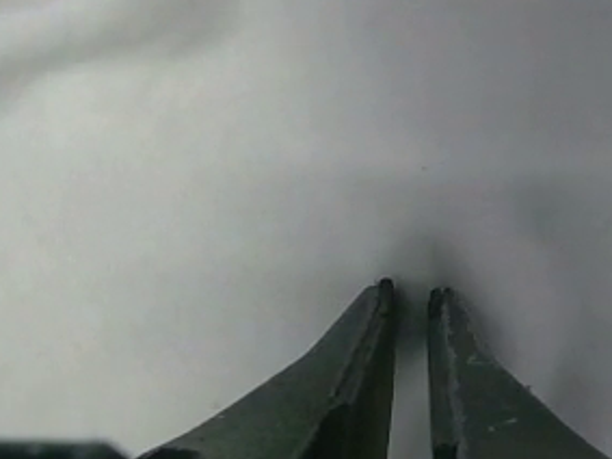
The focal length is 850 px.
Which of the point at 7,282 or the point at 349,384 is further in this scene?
the point at 7,282

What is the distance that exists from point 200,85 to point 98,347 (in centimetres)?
5.0

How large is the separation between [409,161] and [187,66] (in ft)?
0.135

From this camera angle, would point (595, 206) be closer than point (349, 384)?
No

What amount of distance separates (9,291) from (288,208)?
0.167 ft

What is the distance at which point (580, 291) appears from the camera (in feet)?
0.513

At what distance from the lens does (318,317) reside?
156 millimetres

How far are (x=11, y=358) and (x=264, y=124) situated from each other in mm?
62

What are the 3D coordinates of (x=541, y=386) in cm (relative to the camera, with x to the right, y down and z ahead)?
(4.6, 3.1, 16.2)

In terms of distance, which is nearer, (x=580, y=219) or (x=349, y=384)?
(x=349, y=384)

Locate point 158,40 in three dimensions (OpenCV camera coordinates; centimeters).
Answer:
(-2.4, -3.1, 14.5)

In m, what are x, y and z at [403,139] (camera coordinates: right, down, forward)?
(0.017, -0.016, 0.148)

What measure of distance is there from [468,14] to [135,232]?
0.228 ft

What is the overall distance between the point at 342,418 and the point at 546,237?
0.254 feet

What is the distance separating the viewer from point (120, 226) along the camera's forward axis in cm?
15.4

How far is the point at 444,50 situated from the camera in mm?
145

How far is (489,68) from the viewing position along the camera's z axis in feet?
0.477

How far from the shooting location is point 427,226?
5.99 inches

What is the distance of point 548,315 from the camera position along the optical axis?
6.21 inches

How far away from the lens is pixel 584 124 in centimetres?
14.8

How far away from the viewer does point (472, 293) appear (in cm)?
15.6
